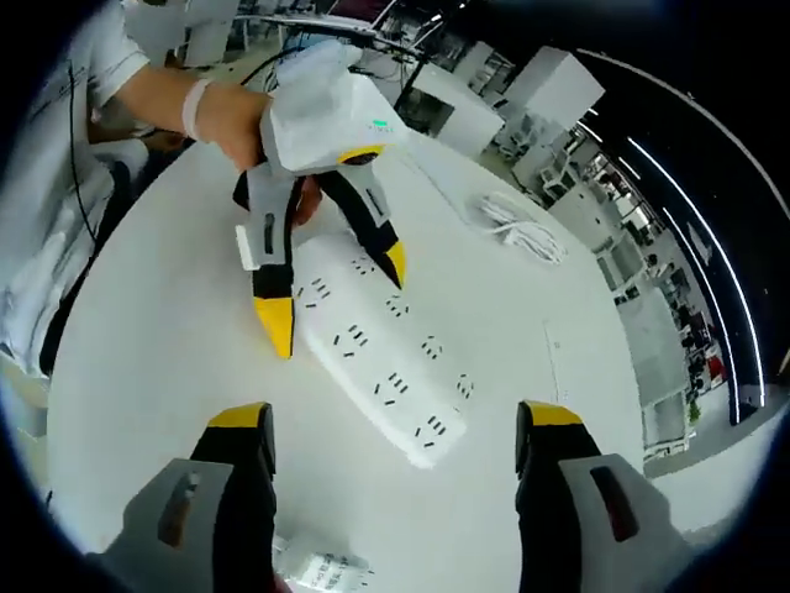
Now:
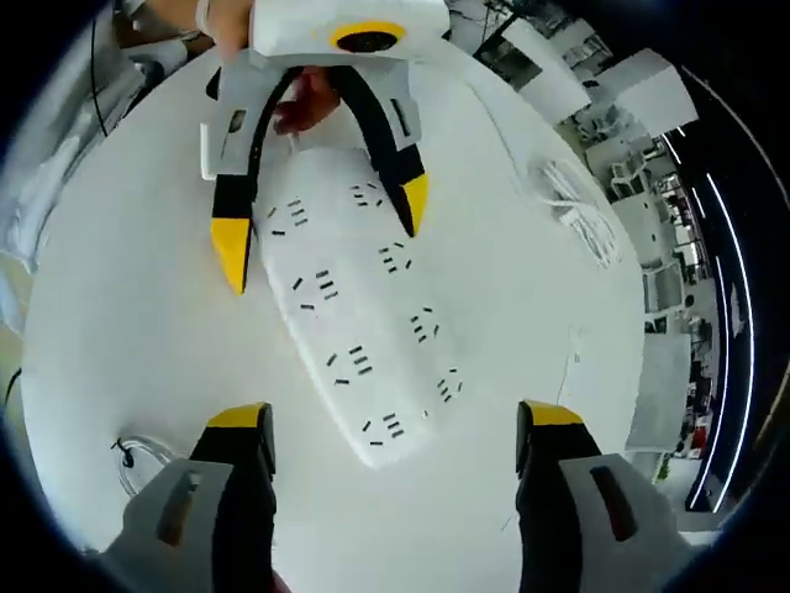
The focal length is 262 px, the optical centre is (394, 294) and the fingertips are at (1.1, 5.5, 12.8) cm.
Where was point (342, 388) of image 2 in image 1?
[391, 407]
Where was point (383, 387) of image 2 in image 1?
[419, 398]
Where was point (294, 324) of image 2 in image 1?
[340, 369]
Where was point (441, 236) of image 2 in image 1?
[420, 284]
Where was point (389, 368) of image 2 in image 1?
[419, 383]
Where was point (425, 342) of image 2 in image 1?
[436, 360]
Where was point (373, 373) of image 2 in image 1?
[409, 390]
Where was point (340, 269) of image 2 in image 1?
[363, 322]
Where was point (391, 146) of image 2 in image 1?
[372, 225]
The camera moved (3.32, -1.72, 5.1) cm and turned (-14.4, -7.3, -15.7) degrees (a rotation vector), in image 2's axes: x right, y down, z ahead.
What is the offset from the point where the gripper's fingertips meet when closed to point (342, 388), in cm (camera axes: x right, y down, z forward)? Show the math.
Same point in image 1: (391, 407)
Lens distortion: small
Without the rotation = (391, 407) rotated by (14.4, 7.3, 15.7) degrees = (403, 336)
Parallax in x = 403 - 342 = 61 px
Pixels from centre = 403 - 394 = 9 px
Depth = (focal length * move right - pixels from centre * move ahead) / parallax = (262 * 3.32 - 9 * 5.1) / 61 = (869.84 - 45.9) / 61 = 823.94 / 61 = 13.5 cm
Right of the camera ~ -2.9 cm
Down from the camera ~ 5.2 cm
From the fingertips = (right, down, depth) - fingertips = (-2.9, 5.2, 13.5) - (1.1, 5.5, 12.8) = (-4.0, -0.3, 0.7) cm
Between the fingers? maybe
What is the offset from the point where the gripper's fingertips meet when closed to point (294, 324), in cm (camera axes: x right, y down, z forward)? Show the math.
Same point in image 1: (340, 369)
Lens distortion: small
Without the rotation = (340, 369) rotated by (14.4, 7.3, 15.7) degrees = (367, 289)
Parallax in x = 367 - 294 = 73 px
Pixels from centre = 367 - 394 = -27 px
Depth = (focal length * move right - pixels from centre * move ahead) / parallax = (262 * 3.32 - (-27) * 5.1) / 73 = (869.84 - (-137.7)) / 73 = 1007.54 / 73 = 13.8 cm
Right of the camera ~ -5.6 cm
Down from the camera ~ 1.7 cm
From the fingertips = (right, down, depth) - fingertips = (-5.6, 1.7, 13.8) - (1.1, 5.5, 12.8) = (-6.7, -3.8, 1.0) cm
Between the fingers? no
